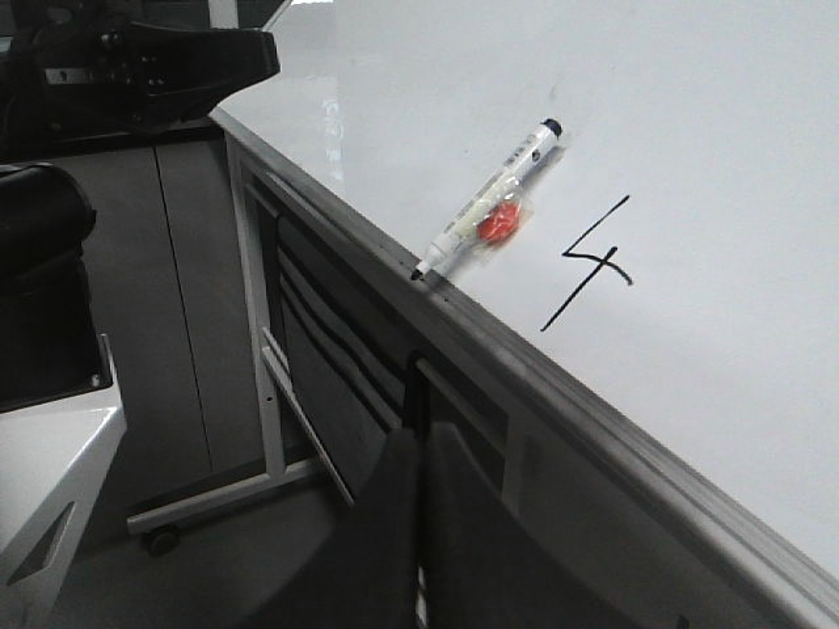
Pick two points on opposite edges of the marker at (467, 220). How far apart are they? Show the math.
Actual span ≈ 12.8 cm
Endpoints: (414, 279), (557, 125)
Apparent span = √((557 − 414)² + (279 − 125)²) = 210 px
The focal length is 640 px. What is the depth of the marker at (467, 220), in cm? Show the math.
Distance from the camera = focal length × actual span ÷ apparent span = 640 × 12.8 ÷ 210 = 39.0 cm
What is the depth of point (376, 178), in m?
0.531
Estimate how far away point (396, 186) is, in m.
0.506
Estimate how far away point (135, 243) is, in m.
1.034
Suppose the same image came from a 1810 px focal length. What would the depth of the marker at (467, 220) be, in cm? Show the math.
Distance from the camera = focal length × actual span ÷ apparent span = 1810 × 12.8 ÷ 210 = 110.3 cm
